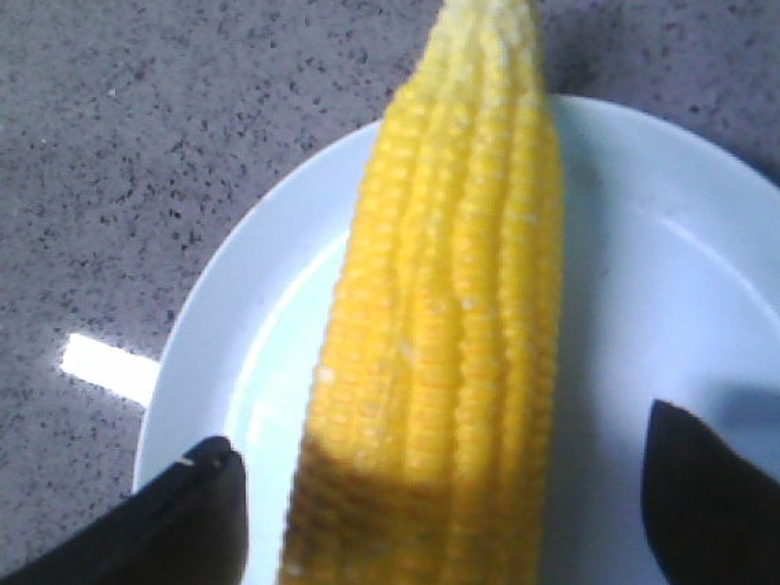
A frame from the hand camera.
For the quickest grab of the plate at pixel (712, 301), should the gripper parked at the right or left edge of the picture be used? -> right
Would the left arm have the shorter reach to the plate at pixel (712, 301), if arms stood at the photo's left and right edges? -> no
